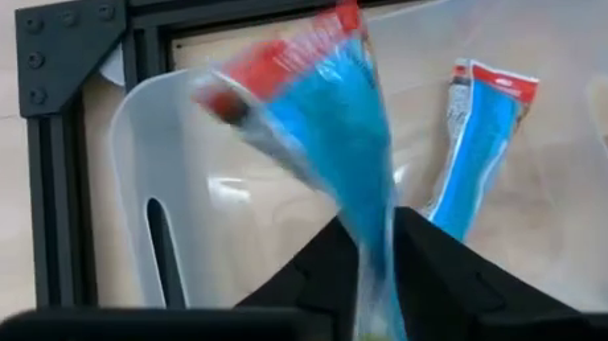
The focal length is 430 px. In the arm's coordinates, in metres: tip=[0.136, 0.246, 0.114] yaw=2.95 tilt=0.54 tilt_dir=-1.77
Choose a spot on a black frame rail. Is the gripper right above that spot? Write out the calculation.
Black frame rail: at (69, 32)
Where the gripper would land: (378, 229)
Gap right in the picture ≈ -0.159 m
Gap up in the picture ≈ 0.110 m
Picture right, in the arm's axes = (cos(yaw), sin(yaw)) = (cos(2.95), sin(2.95)) = (-0.982, 0.190)
Picture up, in the arm's axes = (-sin(yaw), cos(yaw)) = (-0.190, -0.982)
Move = gap right × picture right + gap up × picture up = -0.159 × (-0.982, 0.190) + 0.110 × (-0.190, -0.982) = (0.135, -0.138) m
Goal = tip + move = (0.136, 0.246) + (0.135, -0.138) = (0.271, 0.108) m
Distance to move = √(0.135² + (-0.138)²) = 0.193 m
Lined up (within 0.02 m)? 0.193 ≥ 0.02, so no
